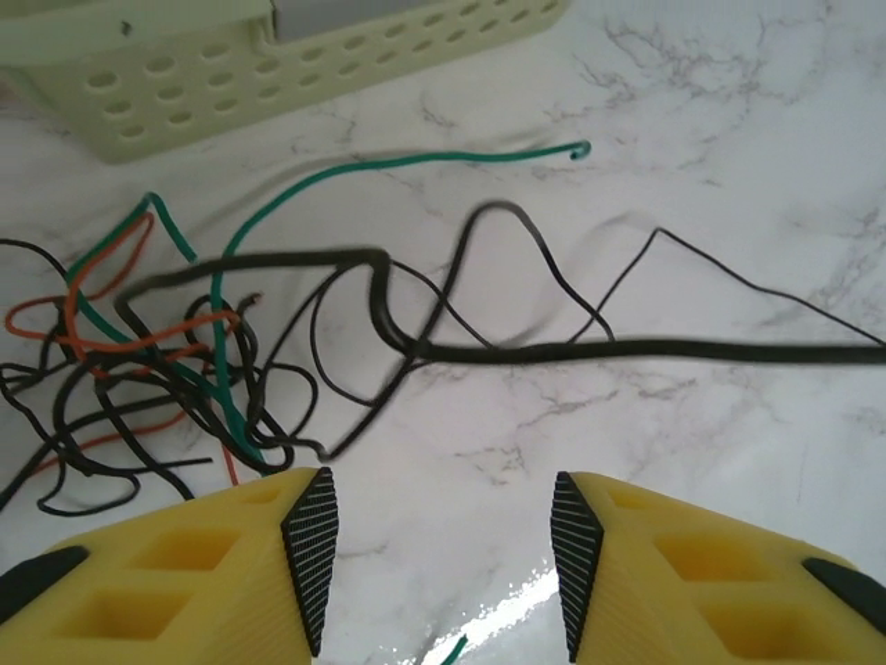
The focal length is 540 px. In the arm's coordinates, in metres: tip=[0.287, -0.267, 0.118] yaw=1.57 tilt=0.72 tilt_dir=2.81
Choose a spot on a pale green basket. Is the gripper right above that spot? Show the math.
Pale green basket: pixel (146, 76)
Spot straight below the gripper: (367, 459)
Error right in the picture: about -0.070 m
Error up in the picture: about 0.102 m
Picture right, in the arm's axes = (cos(yaw), sin(yaw)) = (cos(1.57), sin(1.57)) = (0.001, 1.000)
Picture up, in the arm's axes = (-sin(yaw), cos(yaw)) = (-1.000, 0.001)
Move = error right * picture right + error up * picture up = -0.070 * (0.001, 1.000) + 0.102 * (-1.000, 0.001) = (-0.102, -0.070) m
Goal = tip + move = (0.287, -0.267) + (-0.102, -0.070) = (0.185, -0.337) m
Distance to move = sqrt((-0.102)^2 + (-0.070)^2) = 0.124 m
Lined up (within 0.02 m)? 0.124 >= 0.02, so no
